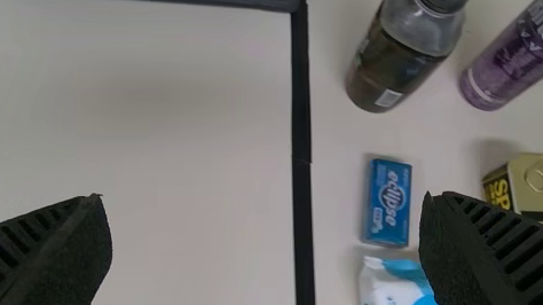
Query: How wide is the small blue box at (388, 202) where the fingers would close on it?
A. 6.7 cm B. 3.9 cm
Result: B. 3.9 cm
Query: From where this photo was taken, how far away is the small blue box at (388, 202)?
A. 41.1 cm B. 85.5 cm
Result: A. 41.1 cm
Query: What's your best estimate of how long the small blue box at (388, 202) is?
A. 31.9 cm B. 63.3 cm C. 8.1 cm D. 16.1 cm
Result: C. 8.1 cm
